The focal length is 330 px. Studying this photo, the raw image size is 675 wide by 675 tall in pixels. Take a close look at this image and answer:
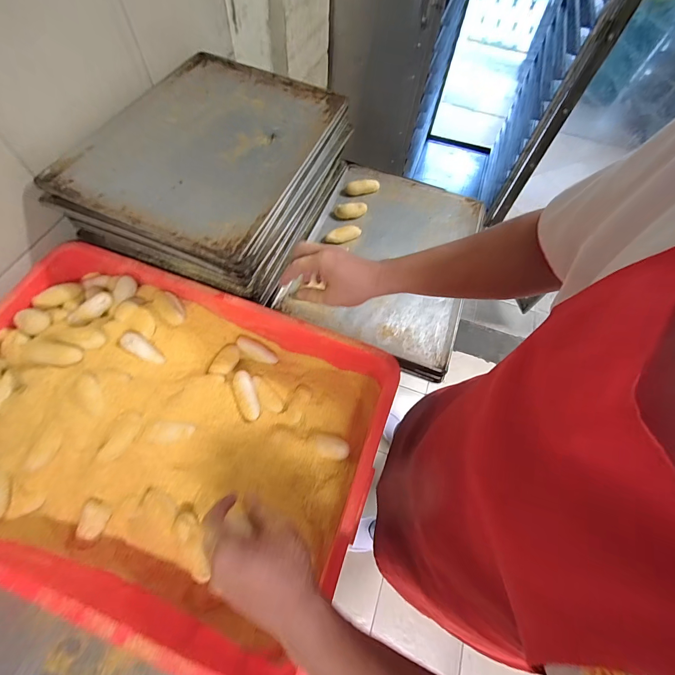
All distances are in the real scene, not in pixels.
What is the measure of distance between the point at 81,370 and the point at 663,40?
1.618 m

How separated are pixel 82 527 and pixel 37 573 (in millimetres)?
57

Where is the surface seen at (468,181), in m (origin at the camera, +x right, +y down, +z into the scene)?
(0.845, -1.010, 2.136)

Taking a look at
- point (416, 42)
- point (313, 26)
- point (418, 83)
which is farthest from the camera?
point (418, 83)

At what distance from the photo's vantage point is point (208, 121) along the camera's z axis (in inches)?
23.91

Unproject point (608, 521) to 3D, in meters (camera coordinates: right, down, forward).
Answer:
(0.132, 0.090, 0.161)

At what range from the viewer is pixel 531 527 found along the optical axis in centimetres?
20.4

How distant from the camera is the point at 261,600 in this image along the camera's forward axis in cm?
29.0

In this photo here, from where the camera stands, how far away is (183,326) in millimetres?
567

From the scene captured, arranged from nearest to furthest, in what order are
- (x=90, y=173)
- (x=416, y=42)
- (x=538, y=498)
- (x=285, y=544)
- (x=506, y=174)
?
(x=538, y=498)
(x=285, y=544)
(x=90, y=173)
(x=416, y=42)
(x=506, y=174)

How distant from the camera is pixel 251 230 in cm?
50.1

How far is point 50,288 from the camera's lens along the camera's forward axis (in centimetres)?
55.2

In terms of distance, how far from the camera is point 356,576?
116.2 centimetres

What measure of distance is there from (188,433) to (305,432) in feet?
0.550

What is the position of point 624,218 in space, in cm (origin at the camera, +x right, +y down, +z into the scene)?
(19.9, -8.3, 22.9)

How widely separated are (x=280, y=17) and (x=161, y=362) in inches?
42.82

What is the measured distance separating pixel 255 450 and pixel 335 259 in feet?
0.960

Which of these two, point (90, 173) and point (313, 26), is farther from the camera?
point (313, 26)

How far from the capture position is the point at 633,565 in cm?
14.8

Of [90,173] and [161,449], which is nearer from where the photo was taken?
[161,449]

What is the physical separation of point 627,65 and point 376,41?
855mm

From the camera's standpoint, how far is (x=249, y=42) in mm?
885

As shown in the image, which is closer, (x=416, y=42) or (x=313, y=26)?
(x=313, y=26)
